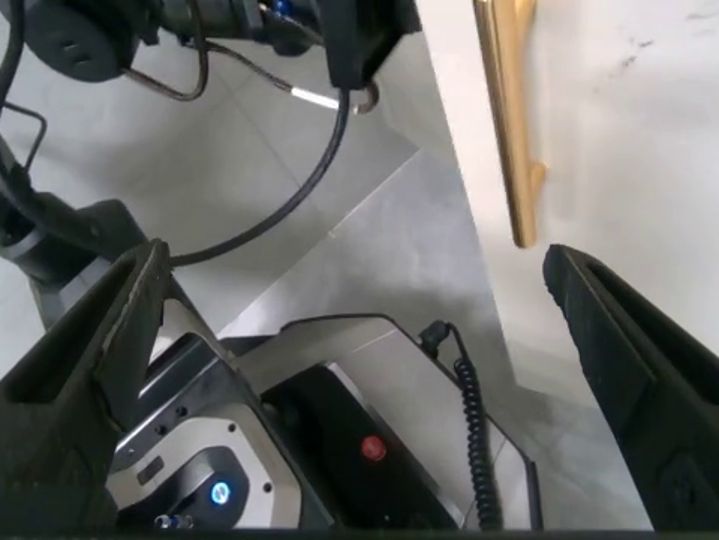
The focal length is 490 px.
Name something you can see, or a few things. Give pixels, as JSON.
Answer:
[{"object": "handle", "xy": [507, 120]}]

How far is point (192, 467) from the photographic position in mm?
511

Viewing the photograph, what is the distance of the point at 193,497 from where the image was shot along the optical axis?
1.658ft

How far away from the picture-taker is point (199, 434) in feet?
1.705

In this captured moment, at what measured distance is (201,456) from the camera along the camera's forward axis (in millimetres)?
516

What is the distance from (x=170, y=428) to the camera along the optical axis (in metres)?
0.518

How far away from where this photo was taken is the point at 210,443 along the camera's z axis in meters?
0.517

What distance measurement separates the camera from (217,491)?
511 mm

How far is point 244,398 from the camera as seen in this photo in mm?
546
